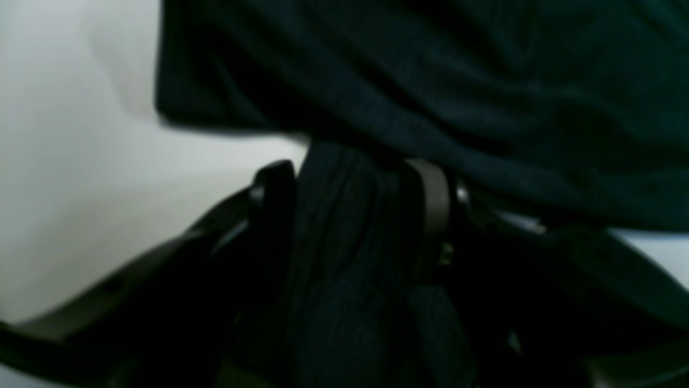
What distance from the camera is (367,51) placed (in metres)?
0.112

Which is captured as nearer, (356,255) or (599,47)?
(356,255)

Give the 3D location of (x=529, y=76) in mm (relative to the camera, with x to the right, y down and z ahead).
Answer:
(79, -53, 127)

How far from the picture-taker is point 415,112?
11.4cm

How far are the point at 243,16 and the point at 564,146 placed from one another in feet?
0.449

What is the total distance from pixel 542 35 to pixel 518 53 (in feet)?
0.063

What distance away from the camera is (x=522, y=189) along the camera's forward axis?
0.392 ft

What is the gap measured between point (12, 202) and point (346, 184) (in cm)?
12.4

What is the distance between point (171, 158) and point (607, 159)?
183 millimetres

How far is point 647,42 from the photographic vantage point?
14.3cm

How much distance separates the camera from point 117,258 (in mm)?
108

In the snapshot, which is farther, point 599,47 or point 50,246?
point 599,47

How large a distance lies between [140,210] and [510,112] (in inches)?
5.92

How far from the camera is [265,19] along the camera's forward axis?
0.099 meters

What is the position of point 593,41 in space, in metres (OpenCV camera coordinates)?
(0.117, -0.074, 0.138)

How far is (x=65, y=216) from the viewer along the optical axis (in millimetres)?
107

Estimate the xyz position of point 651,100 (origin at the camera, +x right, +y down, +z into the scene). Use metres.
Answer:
(0.149, -0.048, 0.142)

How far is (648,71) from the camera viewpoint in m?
0.143

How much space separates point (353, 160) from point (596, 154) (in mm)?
108

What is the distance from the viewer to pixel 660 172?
138 millimetres
